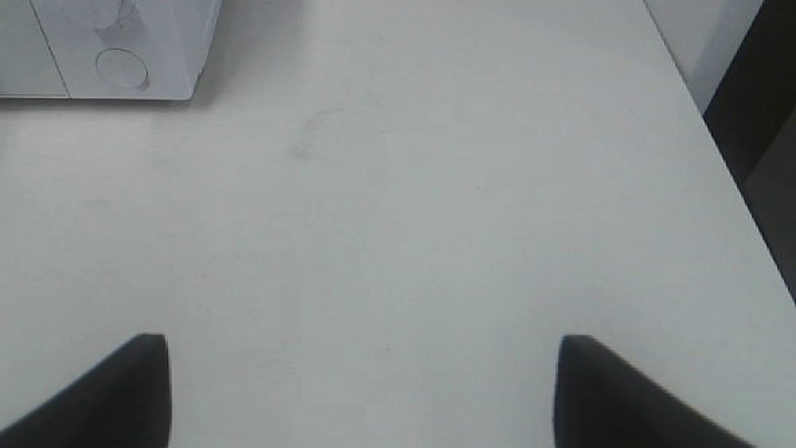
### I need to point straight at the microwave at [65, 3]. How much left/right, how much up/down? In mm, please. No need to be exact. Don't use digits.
One hundred eighty-six millimetres left, then thirty-eight millimetres up

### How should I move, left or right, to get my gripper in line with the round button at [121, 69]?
Left

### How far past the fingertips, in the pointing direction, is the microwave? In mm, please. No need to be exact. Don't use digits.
Three hundred fifty-six millimetres

